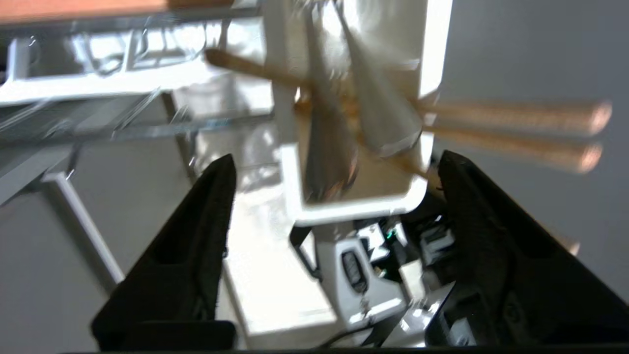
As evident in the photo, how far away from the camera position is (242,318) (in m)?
1.177

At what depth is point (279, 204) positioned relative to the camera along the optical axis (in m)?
0.935

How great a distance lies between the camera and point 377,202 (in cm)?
20.9

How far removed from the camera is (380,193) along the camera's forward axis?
0.695 ft

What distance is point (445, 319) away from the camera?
0.335 meters

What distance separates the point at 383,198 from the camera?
20.6 cm
